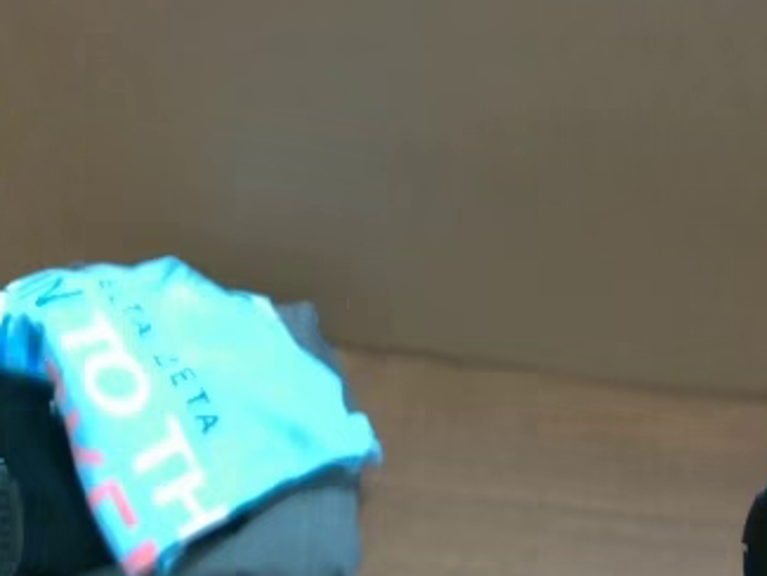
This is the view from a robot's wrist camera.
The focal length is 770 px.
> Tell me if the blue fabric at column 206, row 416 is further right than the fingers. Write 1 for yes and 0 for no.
0
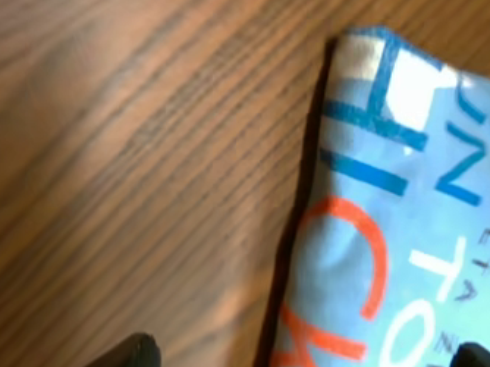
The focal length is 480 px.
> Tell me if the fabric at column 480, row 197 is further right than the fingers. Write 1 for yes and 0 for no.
1
